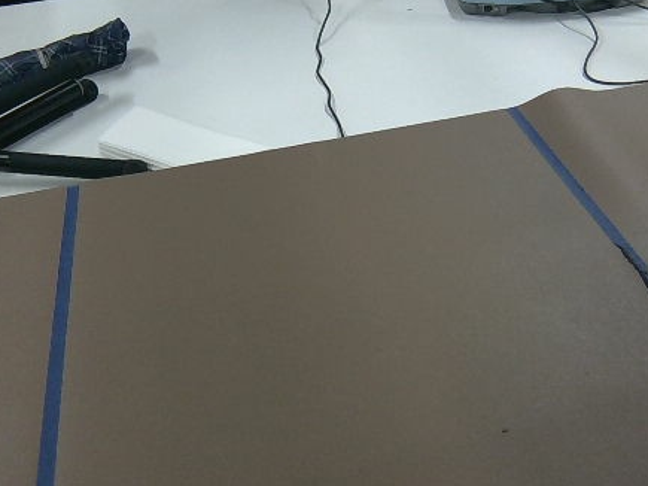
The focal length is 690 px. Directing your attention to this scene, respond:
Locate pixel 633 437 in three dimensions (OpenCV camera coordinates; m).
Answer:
(0.176, 0.111, 0.388)

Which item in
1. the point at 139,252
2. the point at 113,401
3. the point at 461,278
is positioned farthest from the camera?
the point at 139,252

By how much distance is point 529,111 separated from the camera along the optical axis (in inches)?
24.91

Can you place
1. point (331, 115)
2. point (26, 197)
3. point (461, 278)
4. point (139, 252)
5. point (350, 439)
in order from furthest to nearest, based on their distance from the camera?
point (331, 115) > point (26, 197) > point (139, 252) > point (461, 278) > point (350, 439)

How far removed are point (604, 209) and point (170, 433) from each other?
14.10 inches

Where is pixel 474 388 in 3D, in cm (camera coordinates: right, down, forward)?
(9.2, 8.9, 42.1)

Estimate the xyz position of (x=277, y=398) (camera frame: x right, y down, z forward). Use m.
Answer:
(-0.028, 0.096, 0.426)

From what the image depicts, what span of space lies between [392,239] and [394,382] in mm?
130

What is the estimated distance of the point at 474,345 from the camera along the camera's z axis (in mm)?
445

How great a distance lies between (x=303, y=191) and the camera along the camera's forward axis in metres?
0.573

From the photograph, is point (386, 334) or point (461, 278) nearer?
point (386, 334)

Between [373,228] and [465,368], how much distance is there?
145mm

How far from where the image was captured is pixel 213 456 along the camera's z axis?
0.400 m

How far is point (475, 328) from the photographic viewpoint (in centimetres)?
45.5

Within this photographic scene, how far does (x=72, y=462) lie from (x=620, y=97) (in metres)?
0.553

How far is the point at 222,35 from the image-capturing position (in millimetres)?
1036

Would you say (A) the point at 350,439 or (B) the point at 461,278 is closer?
(A) the point at 350,439

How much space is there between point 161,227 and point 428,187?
0.217 m

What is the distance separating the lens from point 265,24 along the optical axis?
1.052 m

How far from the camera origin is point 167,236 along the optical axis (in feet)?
1.786

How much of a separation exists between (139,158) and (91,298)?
12.31 inches

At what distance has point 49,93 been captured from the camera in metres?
0.869

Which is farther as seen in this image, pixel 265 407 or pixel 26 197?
pixel 26 197
